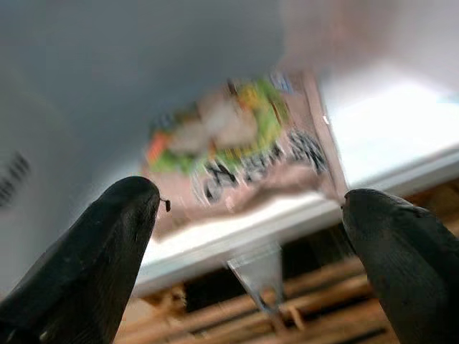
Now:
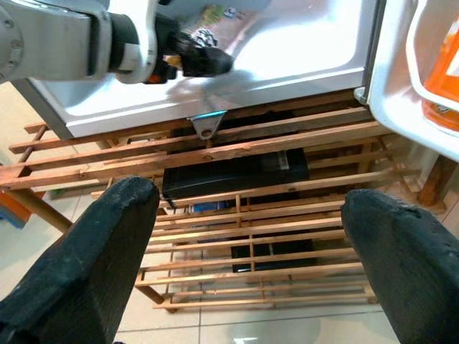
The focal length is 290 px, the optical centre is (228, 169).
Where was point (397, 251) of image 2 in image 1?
on the gripper
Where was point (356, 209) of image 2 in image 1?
on the gripper
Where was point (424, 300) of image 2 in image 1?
on the gripper
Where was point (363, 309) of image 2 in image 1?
out of view
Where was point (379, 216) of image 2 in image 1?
on the gripper
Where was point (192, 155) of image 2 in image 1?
out of view
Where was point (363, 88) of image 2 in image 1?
out of view
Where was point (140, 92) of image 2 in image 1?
hidden
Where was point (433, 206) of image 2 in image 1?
out of view
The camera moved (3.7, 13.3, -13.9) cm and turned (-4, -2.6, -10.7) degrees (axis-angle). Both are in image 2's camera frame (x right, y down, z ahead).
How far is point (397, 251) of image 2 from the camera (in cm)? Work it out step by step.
Match in image 1: it moves with the camera, so can't triangulate
Depth ≈ 7.2 cm
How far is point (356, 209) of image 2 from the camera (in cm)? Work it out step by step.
Match in image 1: it moves with the camera, so can't triangulate
Depth ≈ 9.3 cm
